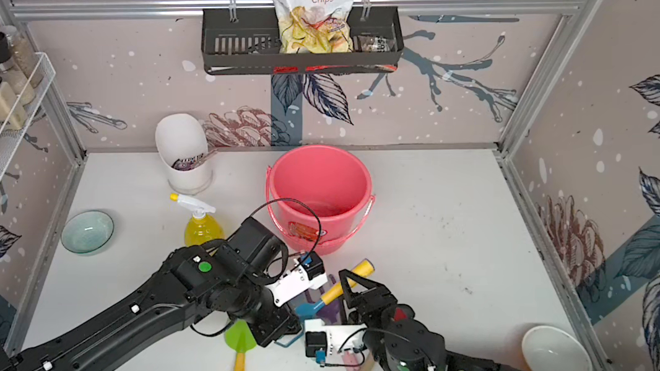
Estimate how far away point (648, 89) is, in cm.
80.7
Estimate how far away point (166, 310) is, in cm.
49.4
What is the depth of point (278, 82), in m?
1.148
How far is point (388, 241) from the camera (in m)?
1.041
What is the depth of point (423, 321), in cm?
90.2
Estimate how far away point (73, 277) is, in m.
0.995
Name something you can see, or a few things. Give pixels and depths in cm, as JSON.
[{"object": "white paper cup", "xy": [179, 136], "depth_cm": 108.1}]
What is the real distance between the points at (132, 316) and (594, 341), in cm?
96.4
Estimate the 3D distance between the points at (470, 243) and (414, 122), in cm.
36.8
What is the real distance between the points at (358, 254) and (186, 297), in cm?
58.7
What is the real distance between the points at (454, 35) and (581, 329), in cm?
70.4
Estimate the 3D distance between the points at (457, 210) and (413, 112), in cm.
29.4
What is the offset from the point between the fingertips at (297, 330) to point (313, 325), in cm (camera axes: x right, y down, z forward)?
2.0, -2.8, -6.3
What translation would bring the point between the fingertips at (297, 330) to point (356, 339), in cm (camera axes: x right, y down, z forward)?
8.7, -0.3, -5.3
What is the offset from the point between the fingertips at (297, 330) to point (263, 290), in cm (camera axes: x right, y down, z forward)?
-5.5, -8.5, -8.6
